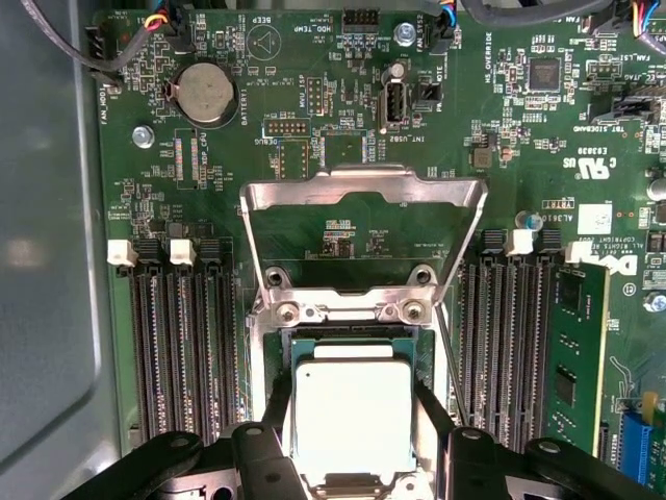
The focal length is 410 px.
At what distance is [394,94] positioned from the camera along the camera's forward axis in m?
0.140

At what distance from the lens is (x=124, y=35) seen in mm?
145

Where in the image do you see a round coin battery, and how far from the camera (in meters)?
(205, 89), 0.143 meters

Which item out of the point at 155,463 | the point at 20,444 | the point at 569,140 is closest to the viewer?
the point at 155,463

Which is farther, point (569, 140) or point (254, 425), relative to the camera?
point (569, 140)

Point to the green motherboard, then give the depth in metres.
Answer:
[343, 63], 0.149 metres

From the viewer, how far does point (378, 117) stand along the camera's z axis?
15.1 centimetres

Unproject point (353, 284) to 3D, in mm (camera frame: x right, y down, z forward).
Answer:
(9, 10, 158)

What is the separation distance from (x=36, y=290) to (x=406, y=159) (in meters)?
0.128

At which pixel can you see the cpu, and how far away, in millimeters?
(352, 418), 150 millimeters

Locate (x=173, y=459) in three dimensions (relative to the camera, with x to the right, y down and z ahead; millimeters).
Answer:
(-36, 46, 92)

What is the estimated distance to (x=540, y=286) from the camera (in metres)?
0.157

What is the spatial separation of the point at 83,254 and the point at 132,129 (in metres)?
0.048

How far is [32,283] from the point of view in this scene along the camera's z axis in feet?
0.389

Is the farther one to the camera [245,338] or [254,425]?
[245,338]

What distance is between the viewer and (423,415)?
0.136 m

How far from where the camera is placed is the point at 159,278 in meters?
0.151

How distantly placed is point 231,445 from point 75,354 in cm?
7.1

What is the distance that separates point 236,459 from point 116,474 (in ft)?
0.082

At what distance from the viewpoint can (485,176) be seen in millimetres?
155
